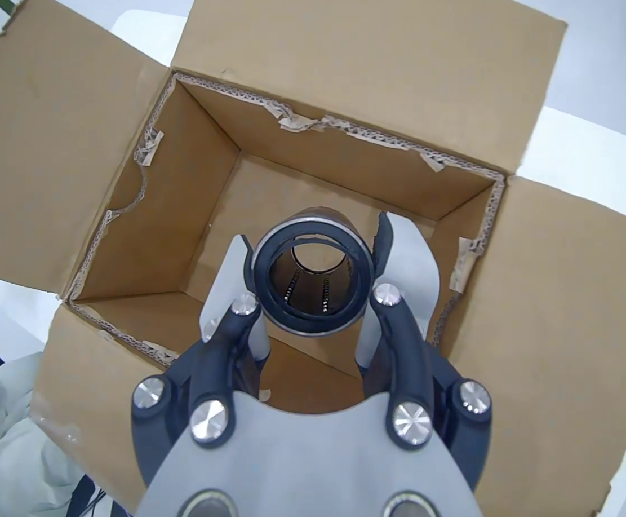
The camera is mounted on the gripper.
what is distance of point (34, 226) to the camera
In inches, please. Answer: Roughly 8 inches from the viewpoint.
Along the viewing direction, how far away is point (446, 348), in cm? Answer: Depth: 19 centimeters.
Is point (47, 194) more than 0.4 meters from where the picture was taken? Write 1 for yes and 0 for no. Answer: 0
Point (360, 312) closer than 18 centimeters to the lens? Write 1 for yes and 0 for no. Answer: 1
